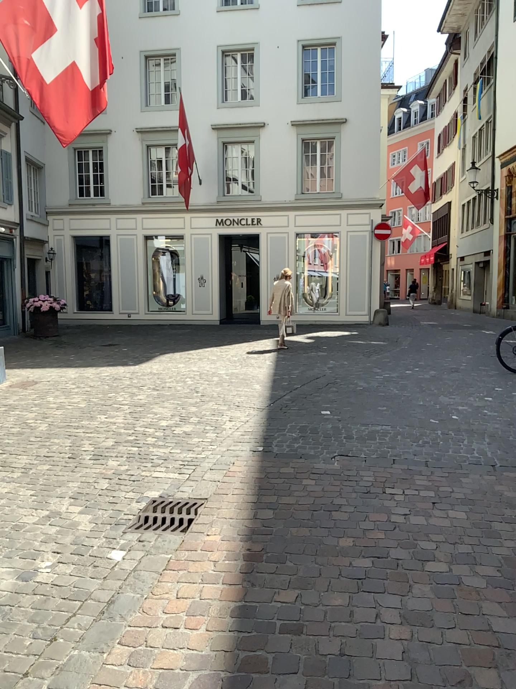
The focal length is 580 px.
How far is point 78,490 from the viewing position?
3.97m

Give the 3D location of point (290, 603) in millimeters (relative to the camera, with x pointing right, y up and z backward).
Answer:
(137, -1145, -2533)

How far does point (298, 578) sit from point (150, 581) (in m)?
0.72

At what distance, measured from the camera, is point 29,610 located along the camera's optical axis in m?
2.53

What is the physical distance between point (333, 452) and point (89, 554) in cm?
229

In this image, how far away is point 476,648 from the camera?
2.21m

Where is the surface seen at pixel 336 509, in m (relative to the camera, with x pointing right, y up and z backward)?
(0.48, -1.03, -3.56)

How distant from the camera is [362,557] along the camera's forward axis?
293cm

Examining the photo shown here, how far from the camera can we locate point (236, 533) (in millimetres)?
3268

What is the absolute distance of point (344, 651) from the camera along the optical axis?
2.20 metres

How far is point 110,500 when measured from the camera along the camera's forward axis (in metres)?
3.79

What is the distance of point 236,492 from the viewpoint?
3904 mm

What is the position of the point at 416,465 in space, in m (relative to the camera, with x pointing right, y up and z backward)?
(1.20, -0.94, -4.39)

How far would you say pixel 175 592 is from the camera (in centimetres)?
267

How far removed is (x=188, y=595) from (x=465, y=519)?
1.69 metres
